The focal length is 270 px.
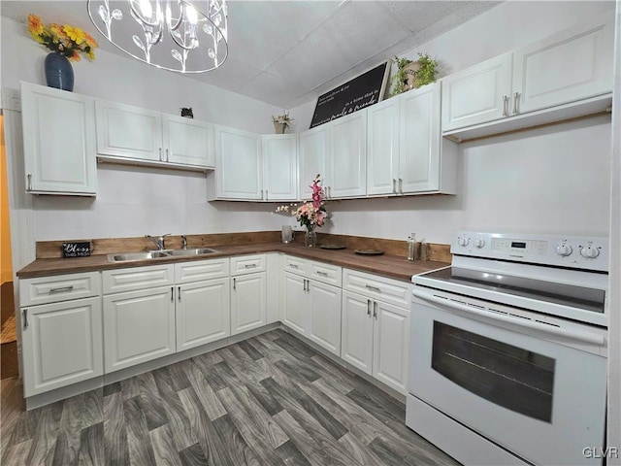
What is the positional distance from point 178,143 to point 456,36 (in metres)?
2.55

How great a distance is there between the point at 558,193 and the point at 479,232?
469 millimetres

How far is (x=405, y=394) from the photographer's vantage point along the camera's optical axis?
175 cm

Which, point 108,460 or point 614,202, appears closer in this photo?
point 614,202

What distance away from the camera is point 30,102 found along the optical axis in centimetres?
190

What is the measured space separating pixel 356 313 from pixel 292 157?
1953mm

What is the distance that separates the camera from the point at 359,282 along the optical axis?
205 centimetres

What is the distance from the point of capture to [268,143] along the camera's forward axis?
312 cm

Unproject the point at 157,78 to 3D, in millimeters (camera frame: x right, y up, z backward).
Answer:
(-1555, 1575, -2699)

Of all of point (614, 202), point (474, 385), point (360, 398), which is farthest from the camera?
point (360, 398)

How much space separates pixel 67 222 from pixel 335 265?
232 cm

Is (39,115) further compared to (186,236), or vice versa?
(186,236)

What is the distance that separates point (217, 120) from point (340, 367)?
116 inches

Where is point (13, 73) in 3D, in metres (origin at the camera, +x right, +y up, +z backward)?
(-2.31, 1.24, -2.06)

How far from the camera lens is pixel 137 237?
260cm

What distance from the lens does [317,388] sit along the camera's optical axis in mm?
1997

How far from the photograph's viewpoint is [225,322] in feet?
8.41

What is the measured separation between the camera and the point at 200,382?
6.75ft

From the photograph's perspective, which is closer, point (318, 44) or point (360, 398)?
point (360, 398)

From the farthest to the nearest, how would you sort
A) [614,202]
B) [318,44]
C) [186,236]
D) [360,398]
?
[186,236] > [318,44] > [360,398] > [614,202]

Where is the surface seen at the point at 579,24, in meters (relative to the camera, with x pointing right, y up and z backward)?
(1.34, 1.04, -1.32)

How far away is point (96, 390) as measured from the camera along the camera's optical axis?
1.98 metres

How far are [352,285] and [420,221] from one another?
83cm
